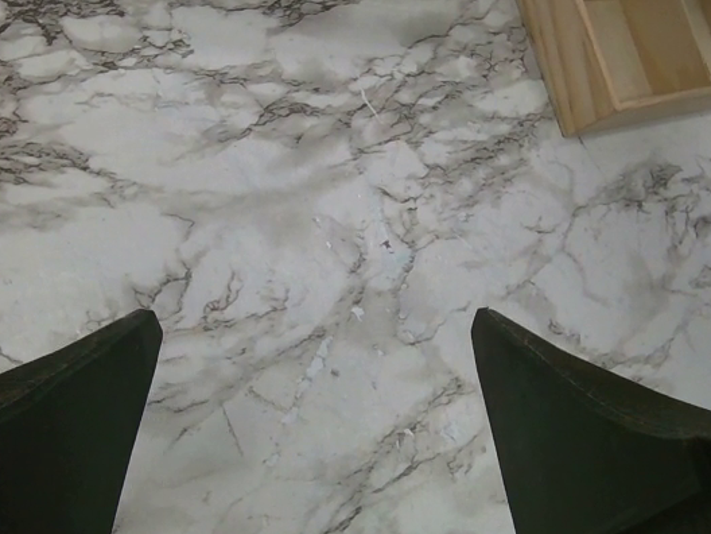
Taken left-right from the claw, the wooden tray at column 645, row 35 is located 26.4 cm to the right.
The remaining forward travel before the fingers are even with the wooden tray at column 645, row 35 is 34.0 cm.
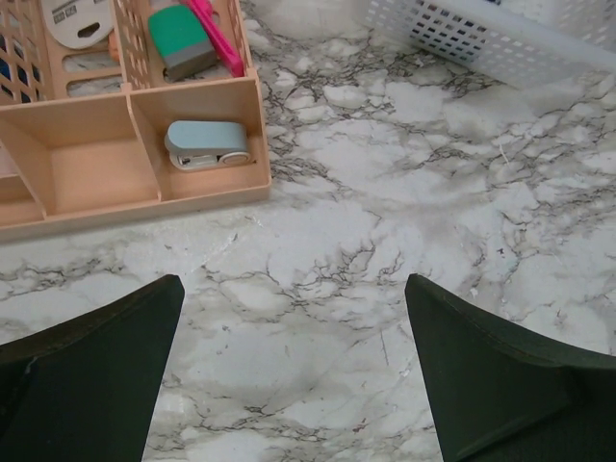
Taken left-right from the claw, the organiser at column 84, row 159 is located 16.7 cm to the left.
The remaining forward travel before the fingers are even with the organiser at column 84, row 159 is 14.8 cm.
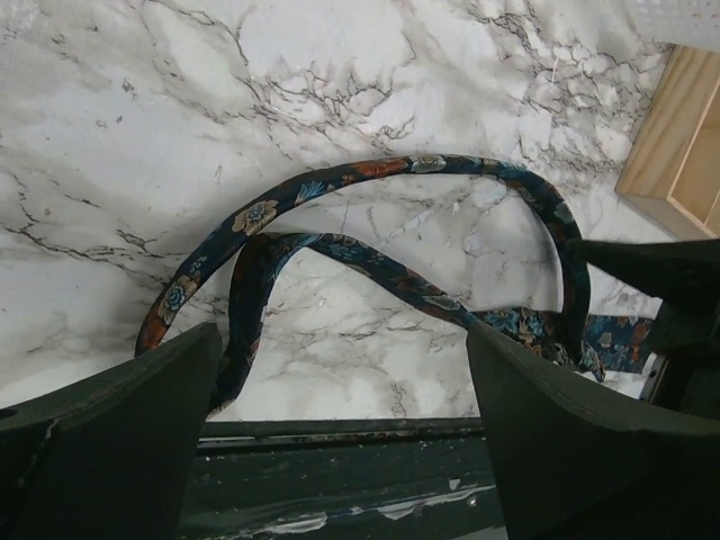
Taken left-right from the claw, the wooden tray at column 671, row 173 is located 29.2 cm to the right.
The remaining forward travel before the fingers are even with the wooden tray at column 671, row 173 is 25.0 cm.
